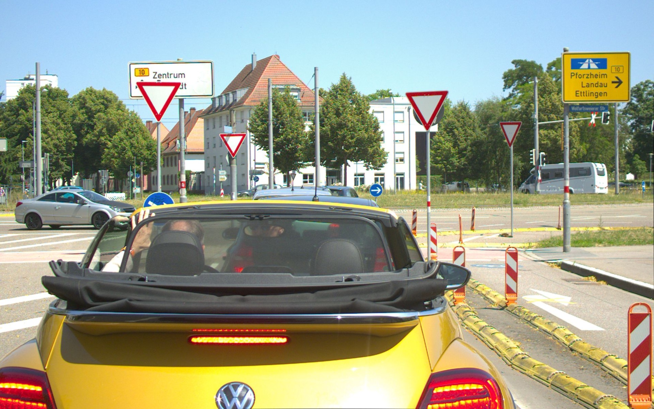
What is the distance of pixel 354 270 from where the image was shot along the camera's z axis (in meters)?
4.64

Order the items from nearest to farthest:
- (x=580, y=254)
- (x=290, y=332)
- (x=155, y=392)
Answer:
(x=155, y=392) → (x=290, y=332) → (x=580, y=254)

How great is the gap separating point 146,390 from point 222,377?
22 cm

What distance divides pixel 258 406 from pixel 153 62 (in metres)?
22.7

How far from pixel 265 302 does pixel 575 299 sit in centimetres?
1279

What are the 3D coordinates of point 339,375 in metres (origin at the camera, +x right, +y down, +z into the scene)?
(0.04, 0.51, 3.43)

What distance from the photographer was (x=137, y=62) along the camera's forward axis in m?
25.1

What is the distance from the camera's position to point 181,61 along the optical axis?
83.4 feet

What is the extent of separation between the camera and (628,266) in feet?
66.8

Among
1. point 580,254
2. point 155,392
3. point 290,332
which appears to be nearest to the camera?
point 155,392

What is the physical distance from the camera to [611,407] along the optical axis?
771 cm

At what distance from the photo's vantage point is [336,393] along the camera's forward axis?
11.2 feet

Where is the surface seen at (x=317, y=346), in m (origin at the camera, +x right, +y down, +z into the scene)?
(-0.02, 0.42, 3.42)

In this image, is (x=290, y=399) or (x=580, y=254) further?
(x=580, y=254)

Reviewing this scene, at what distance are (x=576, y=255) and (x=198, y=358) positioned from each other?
22.6m

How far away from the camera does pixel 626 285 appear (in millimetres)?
17921

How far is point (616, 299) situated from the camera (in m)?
16.0

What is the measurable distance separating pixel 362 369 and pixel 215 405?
0.45 metres

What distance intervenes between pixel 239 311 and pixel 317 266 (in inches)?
41.5

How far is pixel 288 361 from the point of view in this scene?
348 cm

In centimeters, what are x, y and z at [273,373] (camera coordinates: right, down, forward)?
(-15, 51, 344)

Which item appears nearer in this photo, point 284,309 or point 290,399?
point 290,399

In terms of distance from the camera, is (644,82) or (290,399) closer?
(290,399)
